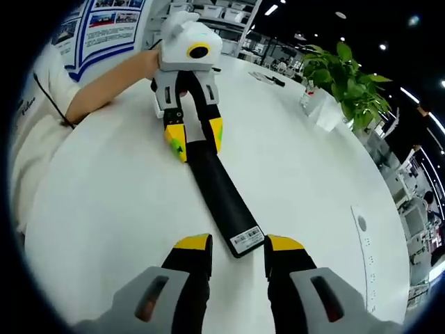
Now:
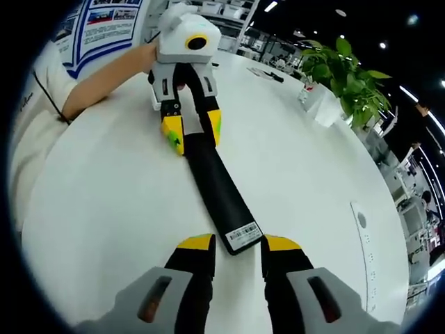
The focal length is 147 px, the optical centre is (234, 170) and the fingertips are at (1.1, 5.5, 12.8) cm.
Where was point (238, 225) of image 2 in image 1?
[242, 229]
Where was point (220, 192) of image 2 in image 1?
[224, 198]
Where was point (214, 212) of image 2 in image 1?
[218, 217]
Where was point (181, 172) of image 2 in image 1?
[184, 178]
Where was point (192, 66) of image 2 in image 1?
[194, 74]
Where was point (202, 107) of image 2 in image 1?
[204, 115]
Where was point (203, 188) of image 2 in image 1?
[206, 195]
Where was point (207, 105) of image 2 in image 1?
[209, 113]
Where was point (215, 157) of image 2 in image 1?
[218, 164]
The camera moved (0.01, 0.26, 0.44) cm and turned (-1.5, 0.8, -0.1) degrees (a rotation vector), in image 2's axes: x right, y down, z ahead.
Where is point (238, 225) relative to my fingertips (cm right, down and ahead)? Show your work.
In image 1: (242, 229)
Lens distortion: small
Without the rotation = (242, 229) rotated by (1.5, -0.8, 0.1) degrees = (240, 225)
Parallax in x = 240 − 238 = 2 px, too small to triangulate
Depth ≈ 12.5 cm
Right of the camera ≈ 0.4 cm
Down from the camera ≈ 4.9 cm
From the fingertips = (right, down, depth) − fingertips = (0.4, 4.9, 12.5) − (1.1, 5.5, 12.8) = (-0.7, -0.6, -0.3) cm
Between the fingers? yes
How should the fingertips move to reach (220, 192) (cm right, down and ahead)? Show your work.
In image 1: (224, 198)
Lens distortion: small
Without the rotation = (224, 198) rotated by (1.5, -0.8, 0.1) degrees = (222, 194)
Parallax in x = 222 − 220 = 2 px, too small to triangulate
Depth ≈ 14.1 cm
Right of the camera = (x − centre x) × depth / focal length = (220 − 234) × 14.1 / 147 = -1.3 cm
Down from the camera = (y − centre y) × depth / focal length = (192 − 170) × 14.1 / 147 = 2.1 cm
From the fingertips = (right, down, depth) − fingertips = (-1.3, 2.1, 14.1) − (1.1, 5.5, 12.8) = (-2.4, -3.4, 1.3) cm
Between the fingers? no
